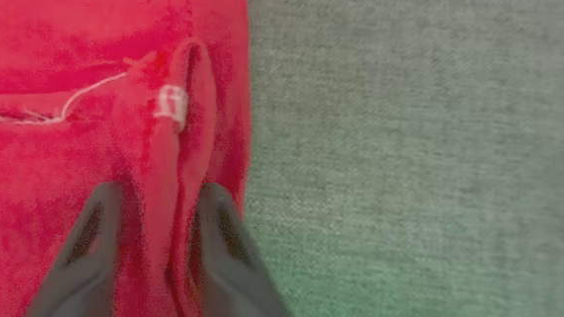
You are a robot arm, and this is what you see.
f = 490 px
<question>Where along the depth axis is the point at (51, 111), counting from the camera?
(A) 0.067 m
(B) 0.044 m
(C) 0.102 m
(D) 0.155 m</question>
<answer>C</answer>
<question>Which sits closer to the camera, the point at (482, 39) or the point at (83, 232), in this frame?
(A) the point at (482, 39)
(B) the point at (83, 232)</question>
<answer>B</answer>
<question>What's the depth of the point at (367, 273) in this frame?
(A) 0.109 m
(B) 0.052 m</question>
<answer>A</answer>
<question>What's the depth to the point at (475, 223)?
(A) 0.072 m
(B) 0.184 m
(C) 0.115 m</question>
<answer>C</answer>
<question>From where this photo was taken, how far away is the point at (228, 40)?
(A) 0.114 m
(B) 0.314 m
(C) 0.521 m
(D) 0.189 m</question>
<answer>A</answer>
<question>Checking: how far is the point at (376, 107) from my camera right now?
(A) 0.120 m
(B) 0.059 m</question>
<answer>A</answer>
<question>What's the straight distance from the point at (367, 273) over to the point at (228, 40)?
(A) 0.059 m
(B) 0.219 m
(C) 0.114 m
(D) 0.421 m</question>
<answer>A</answer>
